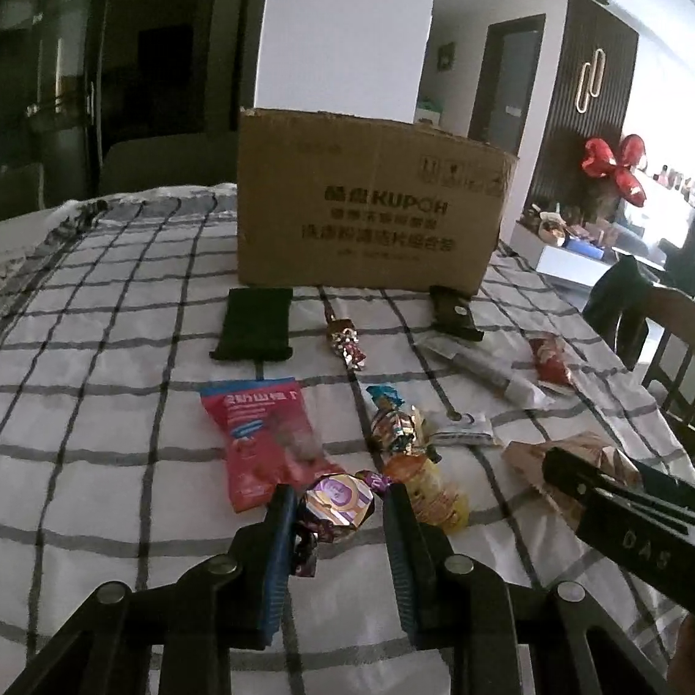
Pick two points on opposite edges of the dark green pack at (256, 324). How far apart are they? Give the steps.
Physical size ≈ 4.7 cm
Edge pixels: (222, 323), (288, 326)
Apparent size = √((288 - 222)² + (326 - 323)²) = 66 px
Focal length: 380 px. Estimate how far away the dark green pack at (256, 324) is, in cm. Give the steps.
Distance = focal length · physical size / apparent size = 380 · 4.7 / 66 = 27.1 cm
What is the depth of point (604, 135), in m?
1.602
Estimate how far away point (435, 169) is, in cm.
25.0
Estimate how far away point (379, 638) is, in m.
0.128
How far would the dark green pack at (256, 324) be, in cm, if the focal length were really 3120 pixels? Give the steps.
Distance = focal length · physical size / apparent size = 3120 · 4.7 / 66 = 222.2 cm
